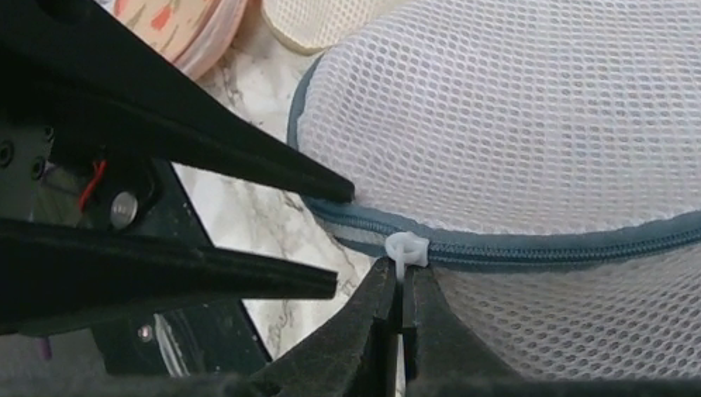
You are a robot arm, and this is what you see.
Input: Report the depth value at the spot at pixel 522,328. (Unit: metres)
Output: 0.146 m.
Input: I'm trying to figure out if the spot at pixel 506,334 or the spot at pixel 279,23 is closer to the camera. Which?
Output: The spot at pixel 506,334.
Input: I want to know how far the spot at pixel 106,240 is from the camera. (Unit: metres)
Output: 0.117 m.
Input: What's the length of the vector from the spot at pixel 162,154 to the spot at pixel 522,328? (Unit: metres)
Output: 0.094 m.
